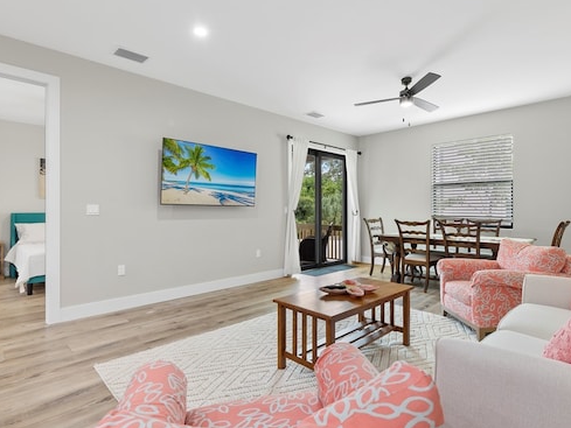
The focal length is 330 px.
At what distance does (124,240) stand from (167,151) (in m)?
1.12

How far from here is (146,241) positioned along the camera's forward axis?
3.89m

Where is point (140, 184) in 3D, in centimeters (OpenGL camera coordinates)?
(-164, 33, -384)

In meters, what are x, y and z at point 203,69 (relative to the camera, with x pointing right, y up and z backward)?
(-0.88, 1.57, -3.65)

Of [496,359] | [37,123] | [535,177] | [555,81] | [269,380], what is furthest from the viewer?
[37,123]

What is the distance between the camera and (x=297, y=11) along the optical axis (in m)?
2.57

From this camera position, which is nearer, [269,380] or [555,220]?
[269,380]

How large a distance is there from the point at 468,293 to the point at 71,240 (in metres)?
3.73

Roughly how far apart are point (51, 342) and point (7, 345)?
1.01 ft

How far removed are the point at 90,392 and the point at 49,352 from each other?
0.82 m

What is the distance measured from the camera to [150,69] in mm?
3659

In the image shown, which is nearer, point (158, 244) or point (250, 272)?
point (158, 244)

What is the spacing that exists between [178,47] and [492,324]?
3660 mm

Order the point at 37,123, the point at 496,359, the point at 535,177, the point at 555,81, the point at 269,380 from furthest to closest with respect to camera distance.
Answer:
the point at 37,123 → the point at 535,177 → the point at 555,81 → the point at 269,380 → the point at 496,359

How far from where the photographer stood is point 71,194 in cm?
335

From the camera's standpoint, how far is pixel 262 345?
268cm

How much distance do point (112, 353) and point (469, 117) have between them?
5.73 metres

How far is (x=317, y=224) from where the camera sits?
6.21 metres

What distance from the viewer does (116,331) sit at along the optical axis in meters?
3.02

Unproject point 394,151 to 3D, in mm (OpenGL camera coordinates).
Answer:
(2070, 1200, -6288)

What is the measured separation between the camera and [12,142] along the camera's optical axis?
5.70 meters

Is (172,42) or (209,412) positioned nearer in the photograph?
(209,412)

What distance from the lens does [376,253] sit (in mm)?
5795
